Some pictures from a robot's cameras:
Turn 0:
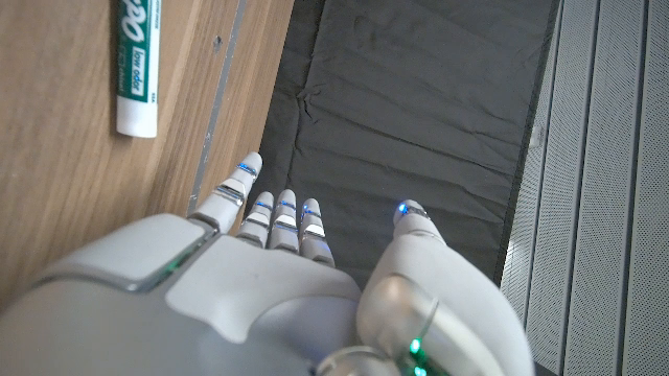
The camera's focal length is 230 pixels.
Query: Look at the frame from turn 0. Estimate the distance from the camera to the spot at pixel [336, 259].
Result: roughly 661 millimetres
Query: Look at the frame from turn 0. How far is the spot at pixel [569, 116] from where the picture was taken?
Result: roughly 1375 millimetres
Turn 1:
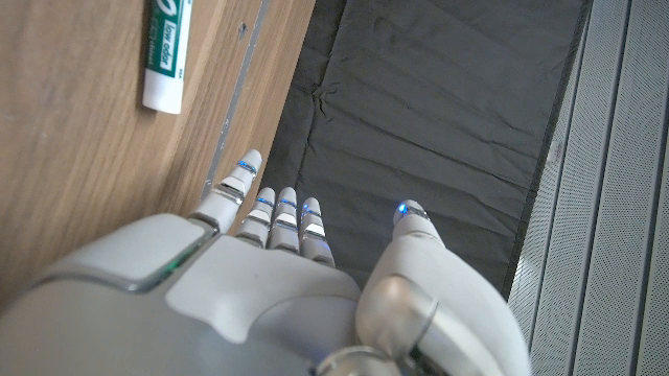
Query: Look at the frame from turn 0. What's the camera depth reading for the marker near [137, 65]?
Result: roughly 120 millimetres
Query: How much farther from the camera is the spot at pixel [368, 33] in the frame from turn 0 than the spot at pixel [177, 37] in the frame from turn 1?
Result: 574 millimetres
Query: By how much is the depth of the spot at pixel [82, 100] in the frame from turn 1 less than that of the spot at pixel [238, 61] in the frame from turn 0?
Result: 189 millimetres
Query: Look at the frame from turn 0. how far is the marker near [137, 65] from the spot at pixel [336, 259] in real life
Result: roughly 601 millimetres
